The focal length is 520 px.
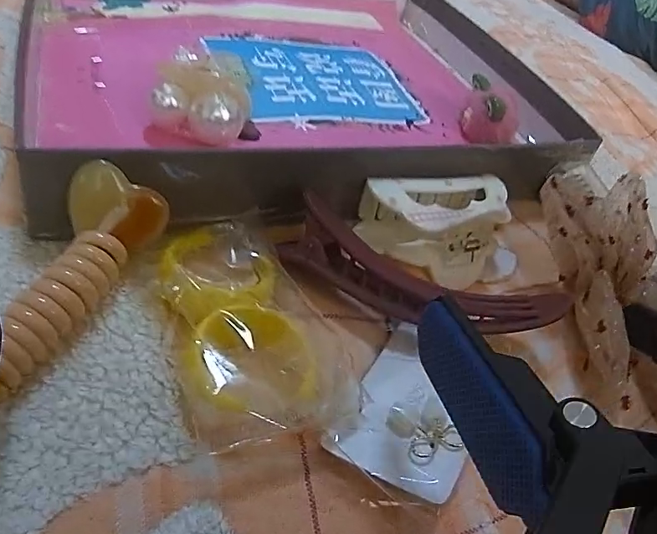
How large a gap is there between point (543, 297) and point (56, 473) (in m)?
0.16

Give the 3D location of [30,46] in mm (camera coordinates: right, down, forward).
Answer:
(-132, -97, 187)

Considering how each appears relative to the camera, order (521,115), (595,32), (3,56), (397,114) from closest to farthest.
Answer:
1. (3,56)
2. (397,114)
3. (521,115)
4. (595,32)

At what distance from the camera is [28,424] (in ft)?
0.37

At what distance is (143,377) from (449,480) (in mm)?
90

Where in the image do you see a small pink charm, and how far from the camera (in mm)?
[492,116], 273 mm

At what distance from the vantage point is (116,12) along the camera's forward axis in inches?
10.80

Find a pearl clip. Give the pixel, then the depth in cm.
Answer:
(199, 112), 19.9 cm

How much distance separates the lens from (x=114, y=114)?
209 mm

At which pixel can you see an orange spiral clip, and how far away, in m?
(74, 292), 0.131 m

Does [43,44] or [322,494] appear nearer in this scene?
[322,494]

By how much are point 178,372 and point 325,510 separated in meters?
0.06

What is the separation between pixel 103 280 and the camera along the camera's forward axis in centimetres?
13.8

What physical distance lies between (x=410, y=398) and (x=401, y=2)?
35.3 cm

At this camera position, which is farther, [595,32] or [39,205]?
[595,32]

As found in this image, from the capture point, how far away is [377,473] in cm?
12.9

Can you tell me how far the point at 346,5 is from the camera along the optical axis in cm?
36.9

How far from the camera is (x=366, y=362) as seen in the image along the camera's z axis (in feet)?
0.54

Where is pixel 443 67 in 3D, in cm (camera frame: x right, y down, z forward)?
(9.1, -14.3, 36.0)

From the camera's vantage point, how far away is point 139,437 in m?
0.12

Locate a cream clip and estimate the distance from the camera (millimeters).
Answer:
(438, 217), 191 millimeters

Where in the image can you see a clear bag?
(249, 342)
